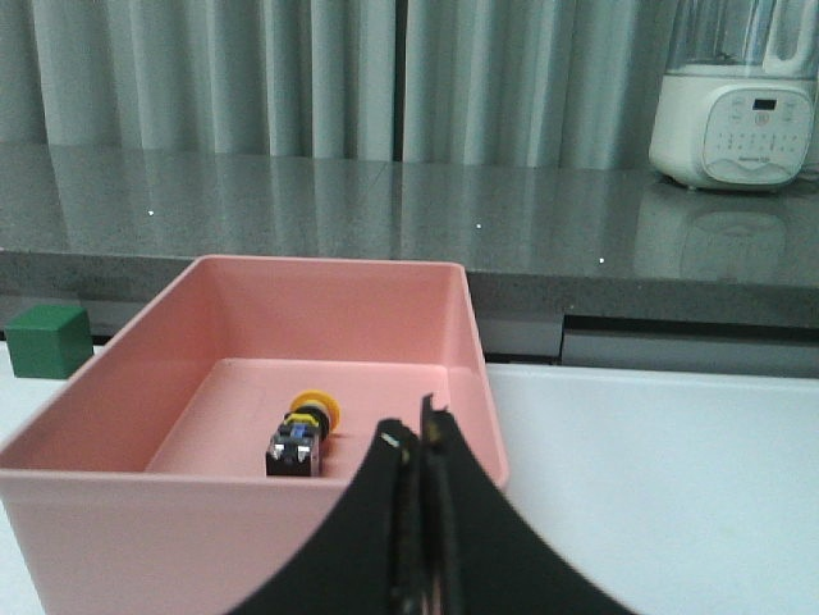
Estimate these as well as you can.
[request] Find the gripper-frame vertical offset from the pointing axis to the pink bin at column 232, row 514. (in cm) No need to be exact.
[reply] 12 cm down.
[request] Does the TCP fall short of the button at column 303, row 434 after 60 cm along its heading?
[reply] No.
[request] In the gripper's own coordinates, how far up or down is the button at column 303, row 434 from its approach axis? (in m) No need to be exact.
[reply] 0.17 m down.
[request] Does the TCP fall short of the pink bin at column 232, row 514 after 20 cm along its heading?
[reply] No.
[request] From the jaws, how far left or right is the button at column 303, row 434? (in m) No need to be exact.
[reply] 0.07 m left.
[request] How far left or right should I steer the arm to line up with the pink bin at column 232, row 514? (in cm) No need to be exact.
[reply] 8 cm left.
